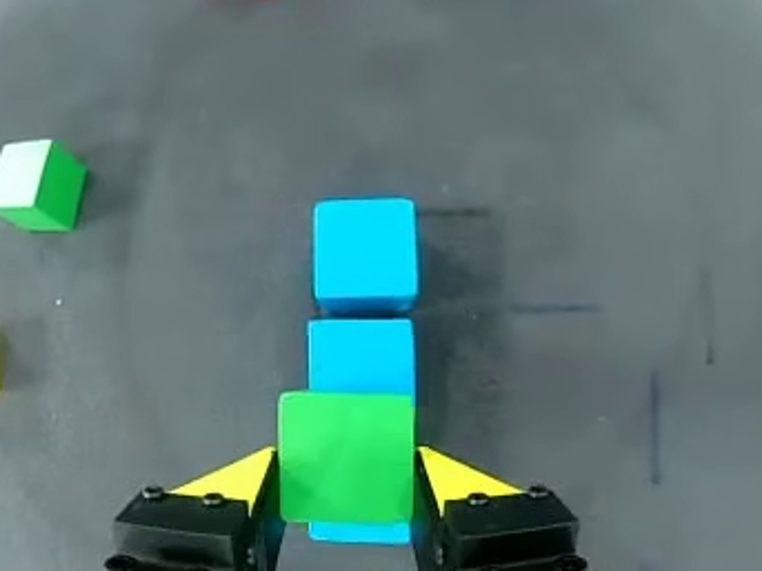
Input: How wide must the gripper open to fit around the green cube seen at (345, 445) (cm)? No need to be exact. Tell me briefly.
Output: Around 3 cm, I'd say.
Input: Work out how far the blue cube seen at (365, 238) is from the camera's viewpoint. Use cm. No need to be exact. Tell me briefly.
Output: Estimated at 14 cm.
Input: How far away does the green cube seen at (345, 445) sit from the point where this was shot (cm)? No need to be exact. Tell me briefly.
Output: Around 9 cm.
